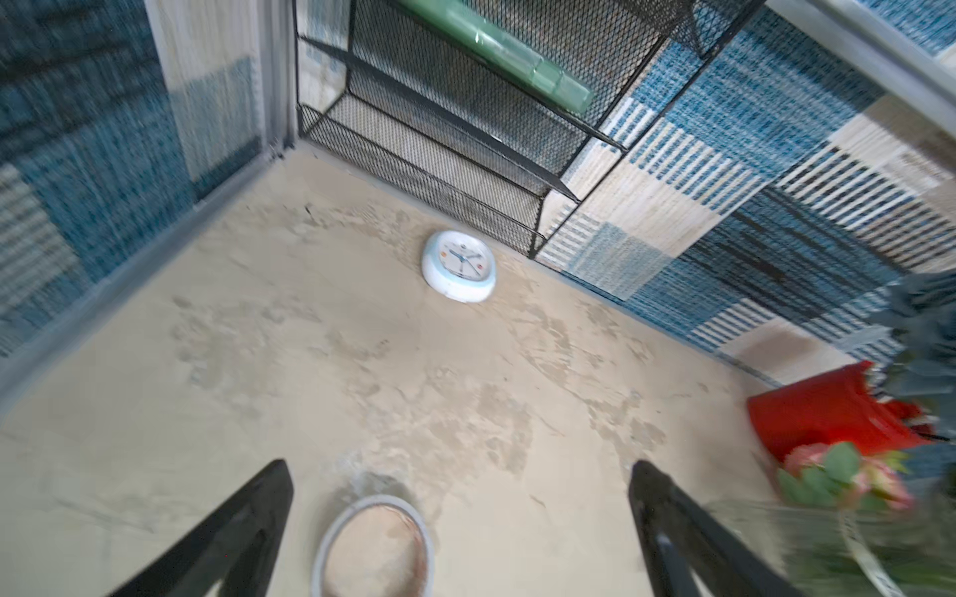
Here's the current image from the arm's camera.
[INFO] the tape roll seen at (x=372, y=548) height off gripper centerline, wrist view: 19.8 cm down
[INFO] L/R of the tape roll seen at (x=372, y=548) w.r.t. gripper: left
[INFO] range to the tape roll seen at (x=372, y=548): 26.0 cm
